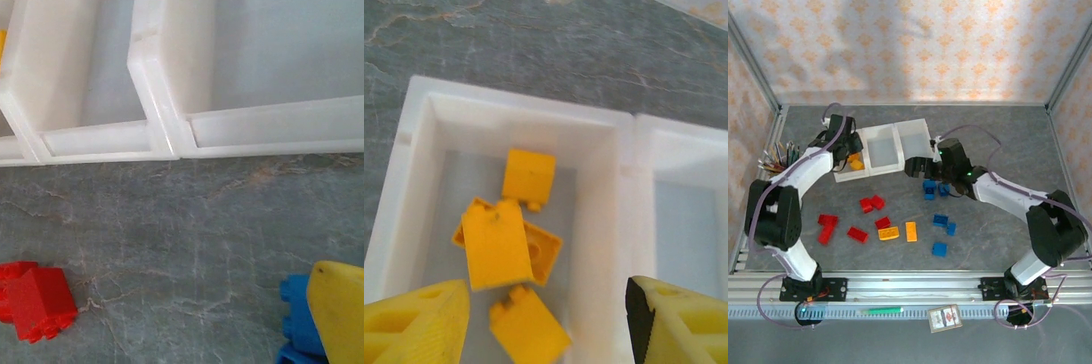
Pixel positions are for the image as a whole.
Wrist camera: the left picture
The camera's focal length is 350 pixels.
Query: find the forward offset of the red brick at <34, 298> from the fingertips along the gripper's pointing direction
Result: 10.4 centimeters.
Query: What's the distance between the gripper's fingertips and the blue brick at <293, 320>?
Result: 10.4 centimeters.
Query: How far sideways must you move the gripper to be aligned with the red brick at <34, 298>?
Result: 6.9 centimeters left.
